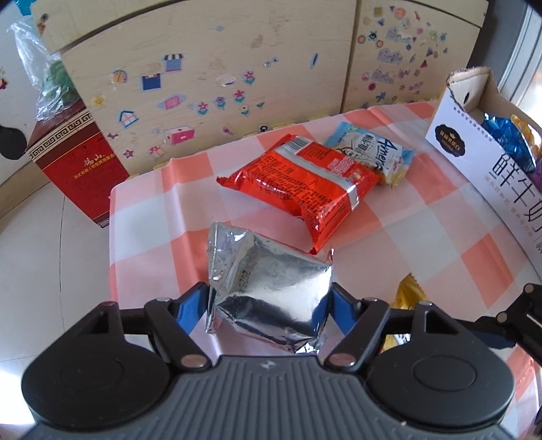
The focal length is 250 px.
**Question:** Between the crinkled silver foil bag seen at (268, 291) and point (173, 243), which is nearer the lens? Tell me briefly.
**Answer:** the crinkled silver foil bag seen at (268, 291)

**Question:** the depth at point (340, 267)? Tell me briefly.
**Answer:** 18 centimeters, roughly.

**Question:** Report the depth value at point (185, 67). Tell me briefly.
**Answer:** About 18 centimeters from the camera.

